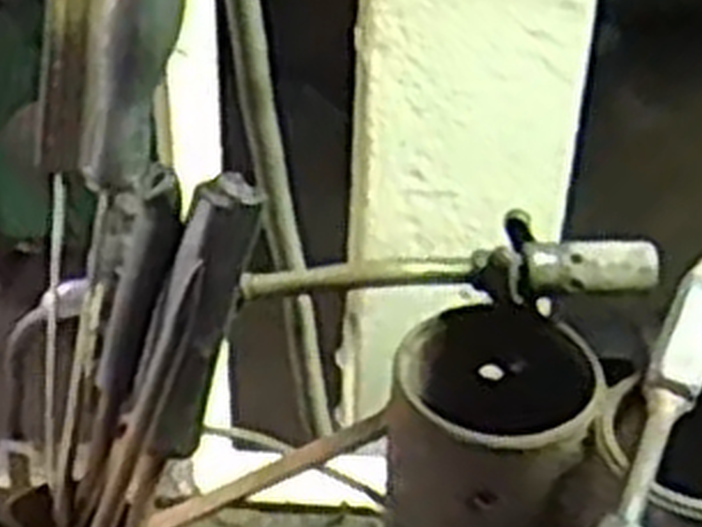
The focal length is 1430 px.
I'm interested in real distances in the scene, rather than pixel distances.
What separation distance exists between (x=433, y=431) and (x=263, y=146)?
0.618 ft

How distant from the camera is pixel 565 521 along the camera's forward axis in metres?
0.64

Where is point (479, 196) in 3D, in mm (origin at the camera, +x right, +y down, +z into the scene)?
(81, -43, 936)

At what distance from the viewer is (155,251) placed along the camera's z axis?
22.10 inches

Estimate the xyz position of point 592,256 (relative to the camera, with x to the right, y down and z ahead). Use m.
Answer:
(0.105, -0.003, 0.648)

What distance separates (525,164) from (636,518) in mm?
399

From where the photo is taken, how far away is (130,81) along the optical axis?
0.56 m

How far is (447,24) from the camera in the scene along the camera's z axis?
860 mm

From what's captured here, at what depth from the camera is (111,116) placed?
0.57 meters

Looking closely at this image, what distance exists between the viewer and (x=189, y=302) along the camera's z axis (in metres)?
0.55

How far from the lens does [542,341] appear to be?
0.67 m

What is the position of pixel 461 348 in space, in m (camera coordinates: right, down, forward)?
(0.052, 0.041, 0.695)

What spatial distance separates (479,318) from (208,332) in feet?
0.55

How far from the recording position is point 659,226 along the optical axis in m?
2.68

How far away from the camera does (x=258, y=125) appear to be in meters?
0.72
